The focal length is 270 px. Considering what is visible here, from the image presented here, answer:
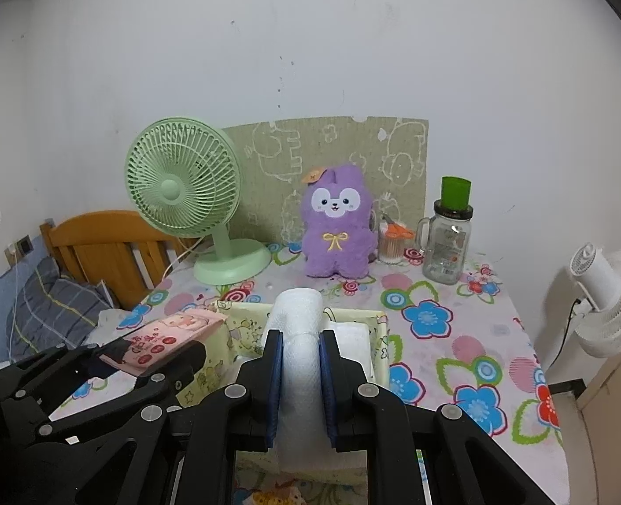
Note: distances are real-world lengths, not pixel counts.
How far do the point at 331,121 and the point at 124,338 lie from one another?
20.57 inches

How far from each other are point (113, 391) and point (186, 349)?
0.300 m

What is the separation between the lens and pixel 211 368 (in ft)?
0.901

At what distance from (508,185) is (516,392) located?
1.471 ft

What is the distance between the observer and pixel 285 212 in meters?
0.627

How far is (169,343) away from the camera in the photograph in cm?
13.4

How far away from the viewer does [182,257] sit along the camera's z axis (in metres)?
0.676

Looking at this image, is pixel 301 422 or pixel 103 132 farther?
pixel 103 132

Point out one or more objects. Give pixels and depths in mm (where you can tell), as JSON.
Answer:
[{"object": "folded white cloth", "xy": [353, 339], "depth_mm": 129}, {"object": "white rolled cloth", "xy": [297, 321], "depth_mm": 121}, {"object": "white fan", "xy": [610, 295]}]

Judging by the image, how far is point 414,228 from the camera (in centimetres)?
58.2

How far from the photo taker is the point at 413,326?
14.77 inches

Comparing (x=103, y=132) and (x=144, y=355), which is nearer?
(x=144, y=355)

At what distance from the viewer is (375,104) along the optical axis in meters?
0.477

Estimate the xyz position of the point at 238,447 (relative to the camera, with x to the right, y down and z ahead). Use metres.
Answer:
(-0.021, 0.057, 0.063)

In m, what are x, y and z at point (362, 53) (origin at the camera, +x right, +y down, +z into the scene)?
(0.106, -0.398, 0.428)

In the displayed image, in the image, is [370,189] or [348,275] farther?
[370,189]

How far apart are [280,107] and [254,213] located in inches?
10.25

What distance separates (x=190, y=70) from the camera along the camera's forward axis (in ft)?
1.597
